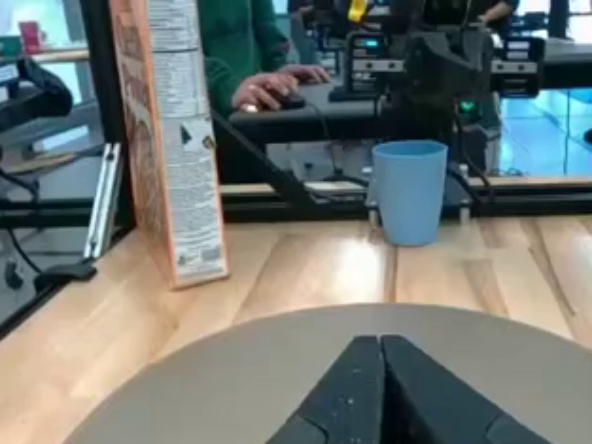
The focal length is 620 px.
sensor-to-light-blue cup distance: 66 centimetres
longest side of the light-blue cup: 12 centimetres
width across the light-blue cup: 8 centimetres
